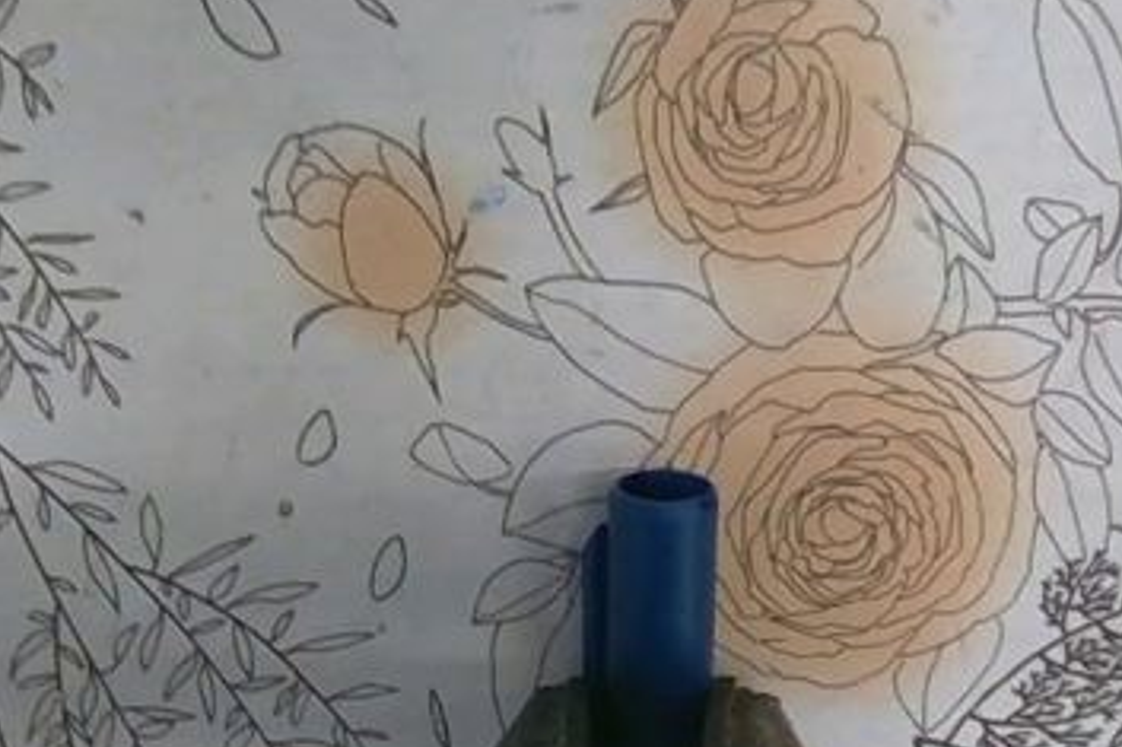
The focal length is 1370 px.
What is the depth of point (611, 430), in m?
0.14
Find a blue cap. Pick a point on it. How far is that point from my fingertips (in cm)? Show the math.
Where the fingertips would meet: pixel (666, 725), depth ~ 14.9 cm
Blue cap: pixel (662, 567), depth ~ 13.5 cm
Forward = object depth - fingertip depth = 13.5 - 14.9 = -1.4 cm
Right of the fingertips ~ 0.0 cm
Down from the fingertips ~ -1.7 cm
Straight-line distance = sqrt(forward**2 + right**2 + down**2) = sqrt((-1.4)**2 + 0.0**2 + (-1.7)**2) = 2.2 cm
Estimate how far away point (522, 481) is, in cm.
14.1
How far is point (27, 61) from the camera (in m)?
0.12
